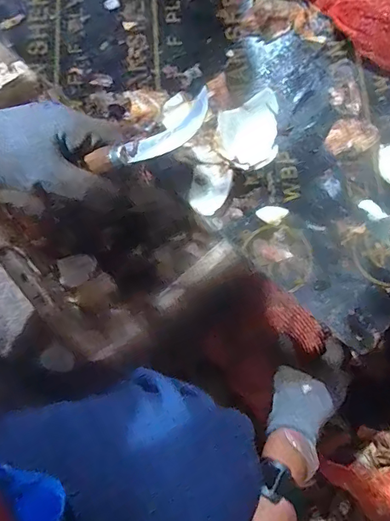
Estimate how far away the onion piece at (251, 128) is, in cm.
46.3
